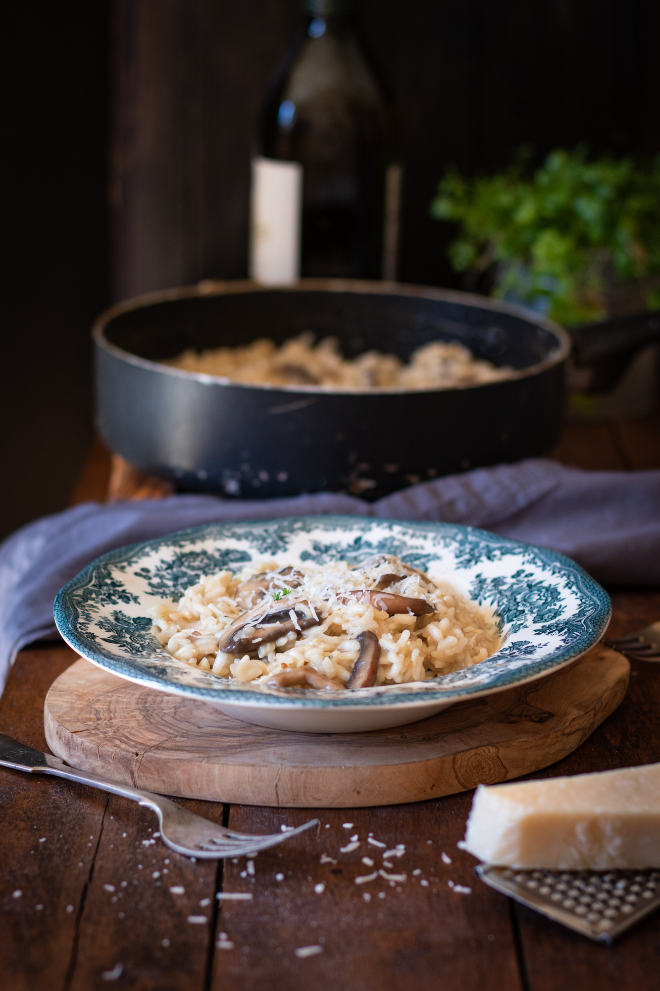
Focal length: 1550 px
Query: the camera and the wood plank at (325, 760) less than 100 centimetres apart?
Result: yep
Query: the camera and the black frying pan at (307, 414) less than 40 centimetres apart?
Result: nope
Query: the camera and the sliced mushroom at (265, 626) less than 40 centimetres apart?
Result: nope
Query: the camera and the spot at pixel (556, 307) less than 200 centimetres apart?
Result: yep
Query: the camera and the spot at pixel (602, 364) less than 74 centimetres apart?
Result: nope
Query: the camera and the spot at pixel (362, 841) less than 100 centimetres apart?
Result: yep
